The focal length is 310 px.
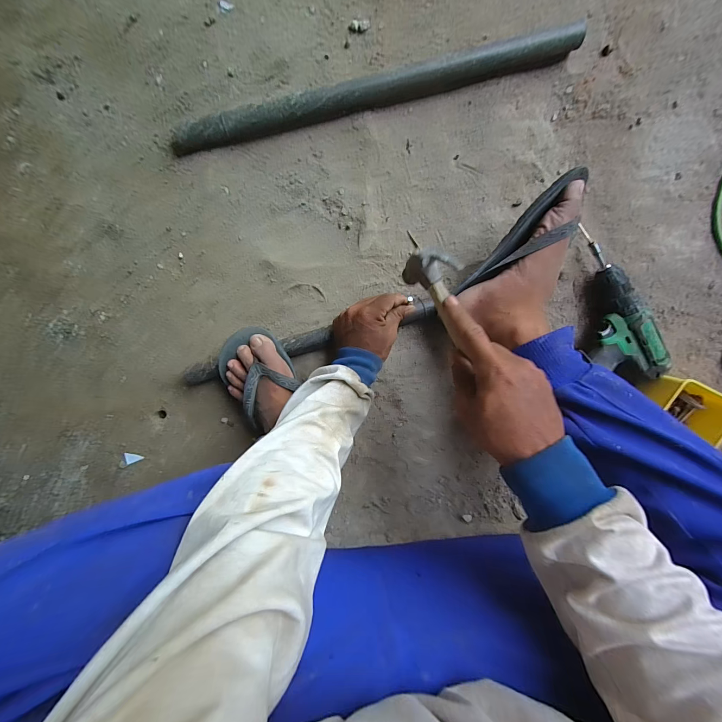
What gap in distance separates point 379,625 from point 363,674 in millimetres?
43

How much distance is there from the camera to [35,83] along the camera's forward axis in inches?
16.88

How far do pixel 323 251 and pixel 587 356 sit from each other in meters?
0.441

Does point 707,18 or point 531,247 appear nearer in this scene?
point 531,247

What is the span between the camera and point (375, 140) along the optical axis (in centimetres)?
46.7

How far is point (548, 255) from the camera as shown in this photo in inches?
15.57

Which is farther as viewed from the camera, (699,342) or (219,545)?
(699,342)

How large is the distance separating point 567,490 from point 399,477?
340 mm

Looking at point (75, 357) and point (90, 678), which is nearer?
point (90, 678)

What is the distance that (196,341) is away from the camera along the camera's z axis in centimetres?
49.8

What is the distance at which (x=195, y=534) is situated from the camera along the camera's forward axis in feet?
0.782

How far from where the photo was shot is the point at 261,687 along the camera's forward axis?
17.2cm

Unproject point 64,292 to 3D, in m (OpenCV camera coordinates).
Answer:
(-0.445, -0.102, 0.472)

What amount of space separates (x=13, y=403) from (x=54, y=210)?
0.978 ft

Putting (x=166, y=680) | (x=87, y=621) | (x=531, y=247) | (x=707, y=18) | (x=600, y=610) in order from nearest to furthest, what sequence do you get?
(x=166, y=680)
(x=87, y=621)
(x=600, y=610)
(x=531, y=247)
(x=707, y=18)

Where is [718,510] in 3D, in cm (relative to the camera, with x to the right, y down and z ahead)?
(33.1, 13.8, 29.1)

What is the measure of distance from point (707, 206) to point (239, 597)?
790mm

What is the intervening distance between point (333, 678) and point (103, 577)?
192mm

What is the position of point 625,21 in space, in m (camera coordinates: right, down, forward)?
(0.382, -0.489, 0.453)

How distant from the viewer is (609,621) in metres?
0.228

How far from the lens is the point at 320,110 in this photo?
442mm

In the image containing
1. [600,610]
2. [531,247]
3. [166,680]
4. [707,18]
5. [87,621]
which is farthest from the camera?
[707,18]

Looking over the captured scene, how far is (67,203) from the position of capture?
45.4 cm
